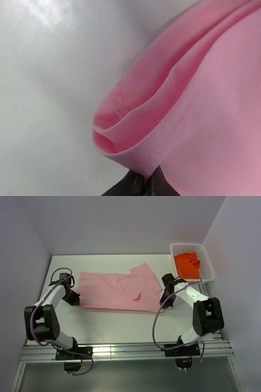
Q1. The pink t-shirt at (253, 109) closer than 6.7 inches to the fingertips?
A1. yes

